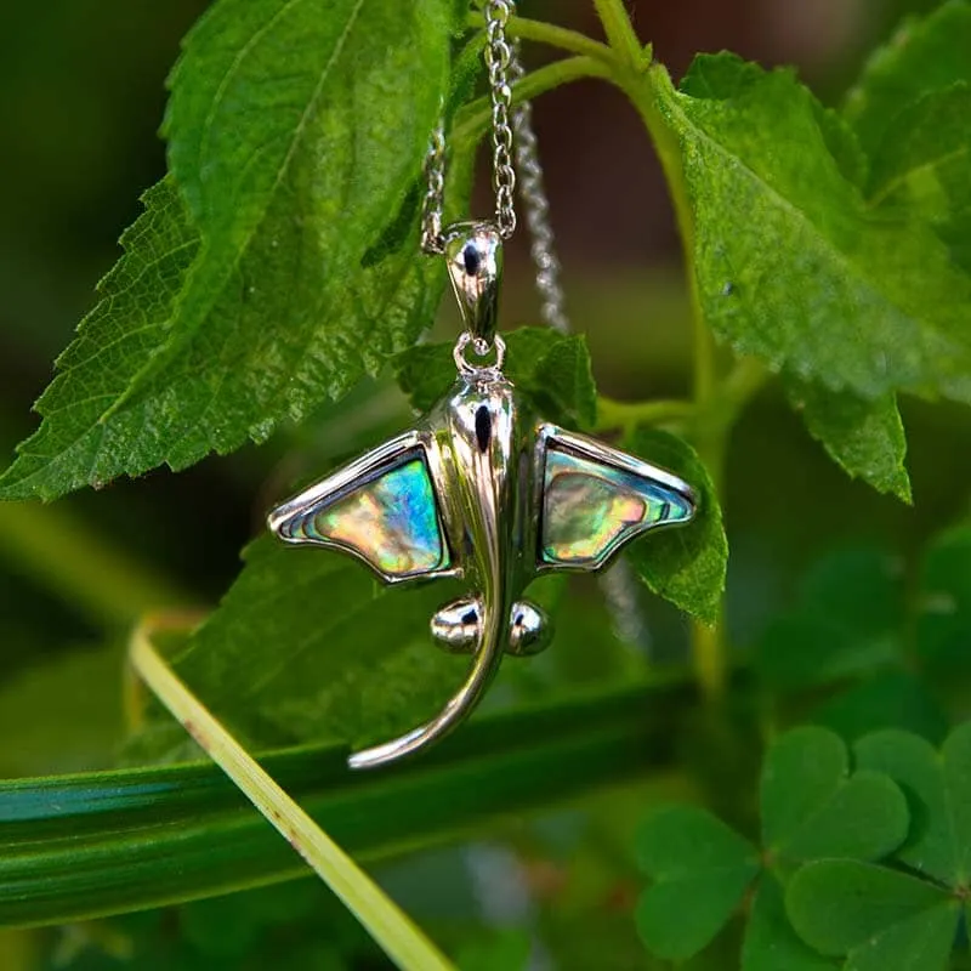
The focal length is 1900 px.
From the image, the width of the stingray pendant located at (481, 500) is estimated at 2.5 centimeters.
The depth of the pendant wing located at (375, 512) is 12.0 centimeters.
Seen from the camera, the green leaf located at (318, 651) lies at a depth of 13.3 centimeters.
